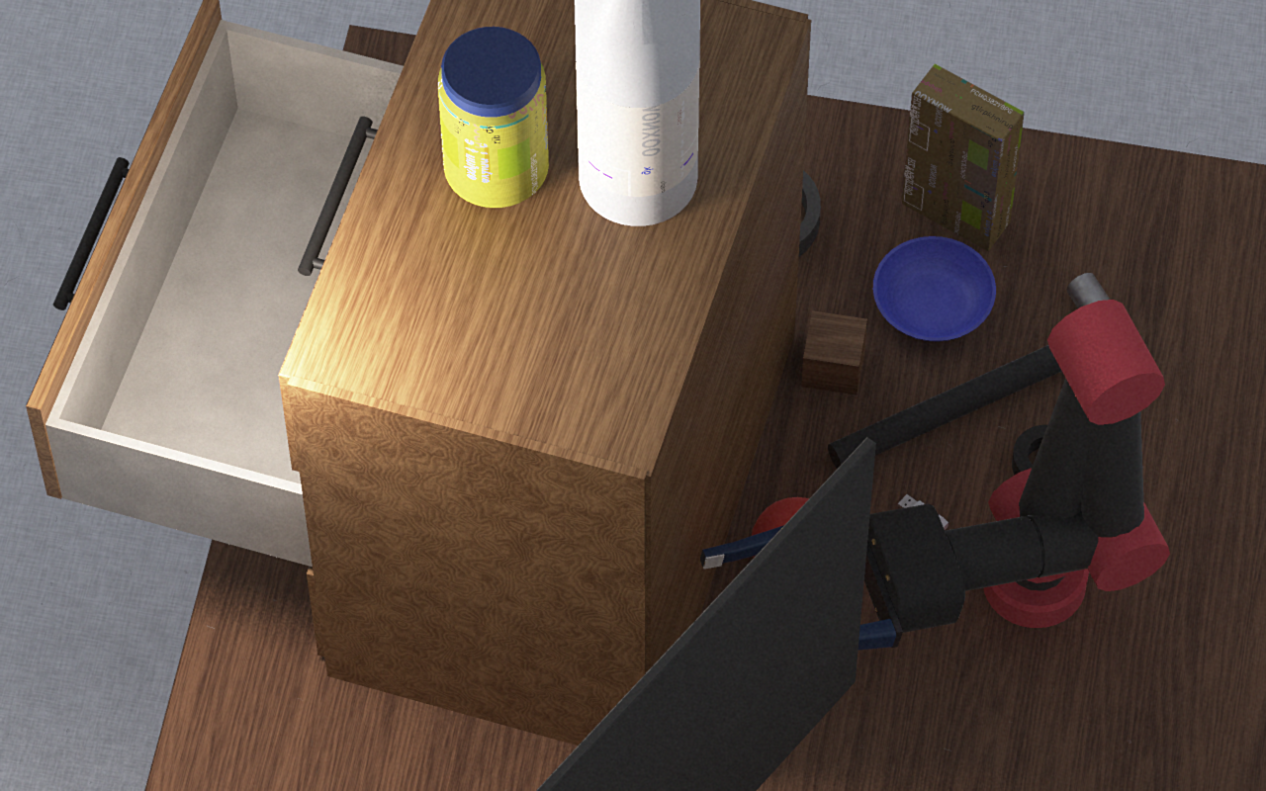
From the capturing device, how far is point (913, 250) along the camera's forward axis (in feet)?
12.520

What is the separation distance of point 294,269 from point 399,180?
338mm

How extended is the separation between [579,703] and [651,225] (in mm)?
440

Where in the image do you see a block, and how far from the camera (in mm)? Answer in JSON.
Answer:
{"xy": [834, 352], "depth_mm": 3732}

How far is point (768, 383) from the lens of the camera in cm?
370.0

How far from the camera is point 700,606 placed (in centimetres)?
364.9

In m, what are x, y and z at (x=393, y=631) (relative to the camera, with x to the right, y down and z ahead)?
(-0.189, 0.186, 3.525)

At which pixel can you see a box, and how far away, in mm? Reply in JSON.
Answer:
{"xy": [961, 156], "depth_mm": 3745}

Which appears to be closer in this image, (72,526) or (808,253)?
(808,253)

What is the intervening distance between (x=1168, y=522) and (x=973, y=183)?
33.0 centimetres

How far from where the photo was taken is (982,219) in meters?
3.802

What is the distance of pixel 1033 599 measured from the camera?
3627 millimetres

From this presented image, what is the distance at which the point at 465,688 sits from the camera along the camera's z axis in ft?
11.725

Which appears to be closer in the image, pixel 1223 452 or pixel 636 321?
pixel 636 321

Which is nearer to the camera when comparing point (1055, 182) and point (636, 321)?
point (636, 321)

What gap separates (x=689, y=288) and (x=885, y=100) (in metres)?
1.485

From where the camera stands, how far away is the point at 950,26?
15.646 feet

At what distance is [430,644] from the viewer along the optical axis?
11.561 ft

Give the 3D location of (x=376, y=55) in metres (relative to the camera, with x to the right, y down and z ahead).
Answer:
(-0.226, -0.299, 3.943)
